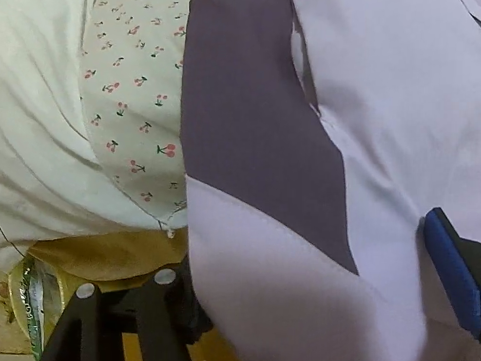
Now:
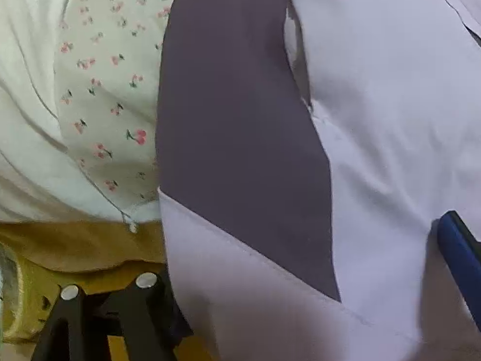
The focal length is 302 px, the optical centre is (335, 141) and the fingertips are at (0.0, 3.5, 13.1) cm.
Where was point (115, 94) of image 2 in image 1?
[142, 114]
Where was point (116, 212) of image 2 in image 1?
[153, 221]
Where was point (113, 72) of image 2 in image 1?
[137, 93]
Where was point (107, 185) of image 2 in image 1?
[143, 197]
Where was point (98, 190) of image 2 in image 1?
[133, 202]
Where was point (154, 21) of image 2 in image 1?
[171, 40]
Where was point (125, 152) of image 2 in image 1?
[156, 165]
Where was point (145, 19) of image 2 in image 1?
[162, 40]
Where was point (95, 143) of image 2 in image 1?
[128, 159]
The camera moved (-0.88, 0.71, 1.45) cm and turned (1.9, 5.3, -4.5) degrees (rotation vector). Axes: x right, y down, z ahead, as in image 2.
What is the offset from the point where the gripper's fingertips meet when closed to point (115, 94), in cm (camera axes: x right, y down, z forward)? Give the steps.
Match in image 1: (142, 114)
Lens distortion: too large to triangulate
Depth by eye ≈ 19.2 cm
Right of the camera ≈ -17.5 cm
Down from the camera ≈ -3.7 cm
Offset = (right, down, depth) − fingertips = (-17.5, -3.7, 19.2) − (0.0, 3.5, 13.1) = (-17.5, -7.2, 6.1) cm
Would the fingertips close on that exact spot? no
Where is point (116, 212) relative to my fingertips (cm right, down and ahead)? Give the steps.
Match in image 1: (153, 221)
Lens distortion: too large to triangulate
Depth by eye ≈ 24.2 cm
Right of the camera ≈ -22.3 cm
Down from the camera ≈ 7.3 cm
Offset = (right, down, depth) − fingertips = (-22.3, 7.3, 24.2) − (0.0, 3.5, 13.1) = (-22.3, 3.8, 11.1) cm
Would the fingertips close on that exact spot? no
